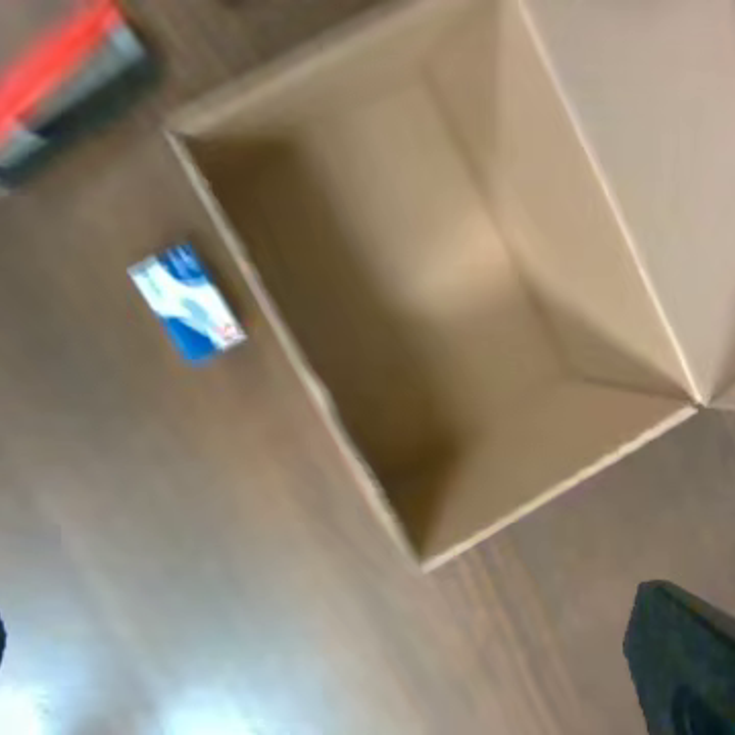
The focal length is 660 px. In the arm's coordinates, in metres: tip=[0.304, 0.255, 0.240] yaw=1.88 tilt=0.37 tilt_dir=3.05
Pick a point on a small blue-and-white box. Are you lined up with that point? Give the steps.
Small blue-and-white box: at (170, 276)
Going straight down, the gripper lands at: (244, 389)
Offset right in the image ≈ -0.036 m
Offset up in the image ≈ 0.057 m
Image right, in the arm's axes = (cos(yaw), sin(yaw)) = (cos(1.88), sin(1.88)) = (-0.304, 0.953)
Image up, in the arm's axes = (-sin(yaw), cos(yaw)) = (-0.953, -0.304)
Move = offset right × image right + offset up × image up = -0.036 × (-0.304, 0.953) + 0.057 × (-0.953, -0.304) = (-0.043, -0.052) m
Goal = tip + move = (0.304, 0.255) + (-0.043, -0.052) = (0.261, 0.203) m
Length of the move = √((-0.043)² + (-0.052)²) = 0.067 m
Lined up (within 0.02 m)? 0.067 ≥ 0.02, so no
